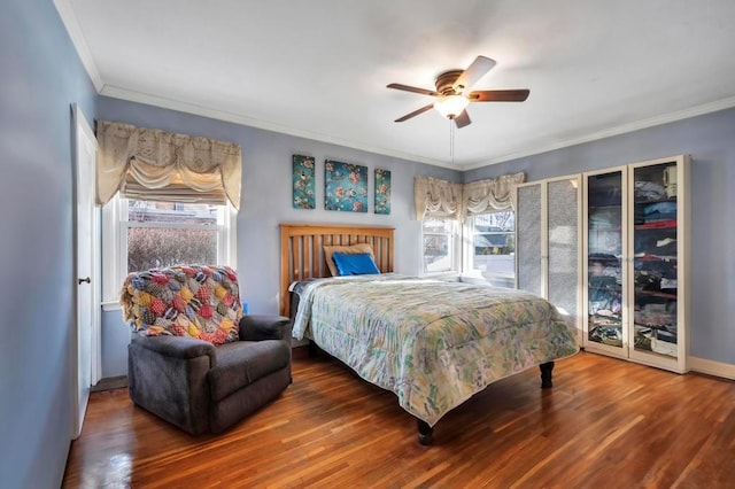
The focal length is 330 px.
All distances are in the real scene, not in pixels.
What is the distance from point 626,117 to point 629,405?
2.71m

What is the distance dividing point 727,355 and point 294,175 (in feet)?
14.7

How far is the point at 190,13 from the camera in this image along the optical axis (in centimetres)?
184

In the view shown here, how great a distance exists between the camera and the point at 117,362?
2.81m

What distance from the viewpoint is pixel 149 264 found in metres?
2.98

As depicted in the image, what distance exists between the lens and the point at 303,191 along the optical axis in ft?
12.4

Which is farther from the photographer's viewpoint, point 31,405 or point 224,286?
point 224,286

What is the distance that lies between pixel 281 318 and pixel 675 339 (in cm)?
360

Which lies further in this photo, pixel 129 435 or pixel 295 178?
pixel 295 178

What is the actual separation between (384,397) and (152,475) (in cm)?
150

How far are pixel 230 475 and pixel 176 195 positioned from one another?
7.79ft

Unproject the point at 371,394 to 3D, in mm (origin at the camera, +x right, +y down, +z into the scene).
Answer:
(32, 1184, 2605)

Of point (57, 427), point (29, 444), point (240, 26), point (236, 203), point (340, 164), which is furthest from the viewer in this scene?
point (340, 164)

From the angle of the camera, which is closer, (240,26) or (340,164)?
(240,26)

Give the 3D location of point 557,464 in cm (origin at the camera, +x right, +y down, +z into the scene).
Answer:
(102, 118, 177)

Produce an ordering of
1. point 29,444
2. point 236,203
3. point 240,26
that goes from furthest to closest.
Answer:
point 236,203
point 240,26
point 29,444

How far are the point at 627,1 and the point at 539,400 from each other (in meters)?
2.57

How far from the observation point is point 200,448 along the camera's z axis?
6.23 ft

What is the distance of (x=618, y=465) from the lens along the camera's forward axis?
69.6 inches

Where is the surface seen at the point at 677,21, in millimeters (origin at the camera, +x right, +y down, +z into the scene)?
(1757, -1268, 1872)

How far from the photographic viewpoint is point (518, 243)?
14.1 ft

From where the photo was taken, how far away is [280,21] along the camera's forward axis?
1.90m

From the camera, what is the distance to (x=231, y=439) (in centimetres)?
198
